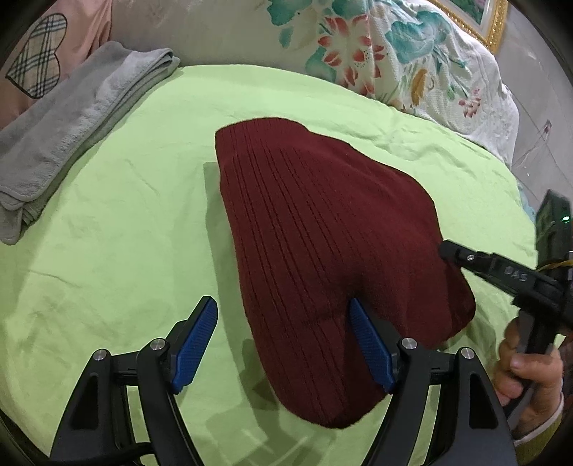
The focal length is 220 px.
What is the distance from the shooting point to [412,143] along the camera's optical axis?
0.383m

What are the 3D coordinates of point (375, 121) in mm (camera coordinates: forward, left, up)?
(387, -197, 251)

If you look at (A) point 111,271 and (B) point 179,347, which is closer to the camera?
(B) point 179,347

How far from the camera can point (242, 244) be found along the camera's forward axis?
142 mm

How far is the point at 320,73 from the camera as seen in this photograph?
0.418 m

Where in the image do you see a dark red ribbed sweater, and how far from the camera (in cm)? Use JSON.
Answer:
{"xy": [321, 257], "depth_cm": 12.3}

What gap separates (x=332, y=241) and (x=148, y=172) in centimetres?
22.1

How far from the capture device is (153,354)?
0.212 ft

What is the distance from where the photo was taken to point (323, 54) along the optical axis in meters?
0.373

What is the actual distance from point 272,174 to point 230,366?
0.142 m

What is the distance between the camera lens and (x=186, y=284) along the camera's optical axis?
161 mm

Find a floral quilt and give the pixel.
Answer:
(386,54)

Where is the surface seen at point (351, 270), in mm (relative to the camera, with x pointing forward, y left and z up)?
(121, -40, -17)

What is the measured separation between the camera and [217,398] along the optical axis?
0.389 ft

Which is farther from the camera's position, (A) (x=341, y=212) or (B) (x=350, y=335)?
(A) (x=341, y=212)

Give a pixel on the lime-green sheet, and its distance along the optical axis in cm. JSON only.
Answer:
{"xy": [107, 251], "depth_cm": 15.7}

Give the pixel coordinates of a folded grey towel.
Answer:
(71, 132)

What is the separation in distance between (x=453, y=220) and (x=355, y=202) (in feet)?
0.899

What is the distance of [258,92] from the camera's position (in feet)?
1.137

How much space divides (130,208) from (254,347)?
17.8cm

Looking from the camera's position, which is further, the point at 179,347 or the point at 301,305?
the point at 301,305
